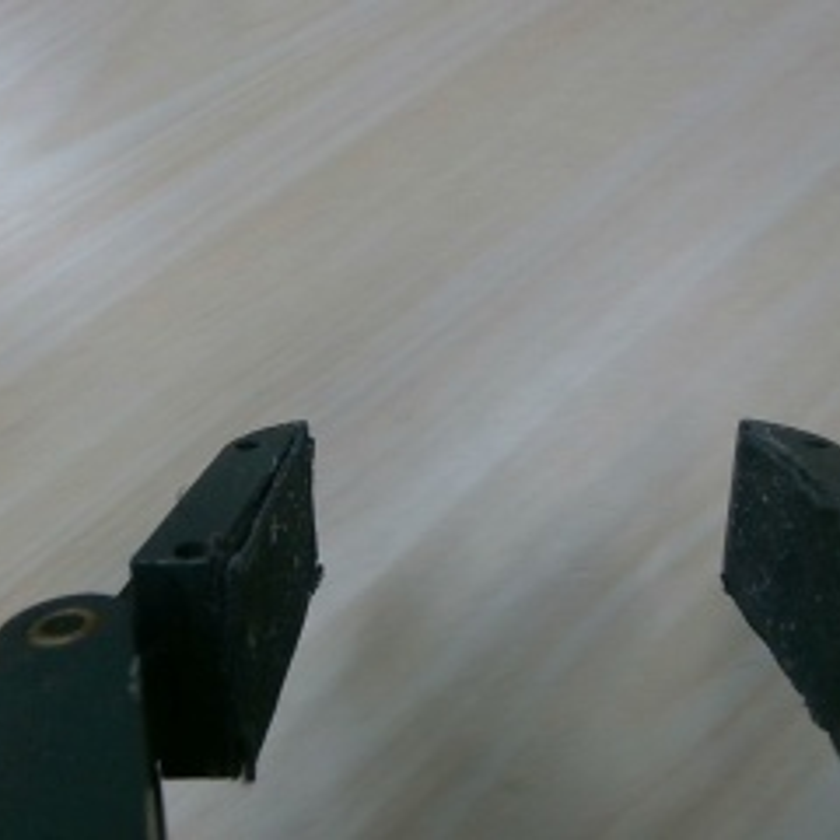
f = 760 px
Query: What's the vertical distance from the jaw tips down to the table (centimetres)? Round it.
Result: 2cm
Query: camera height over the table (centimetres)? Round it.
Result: 13cm
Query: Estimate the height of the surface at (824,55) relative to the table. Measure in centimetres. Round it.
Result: 0cm
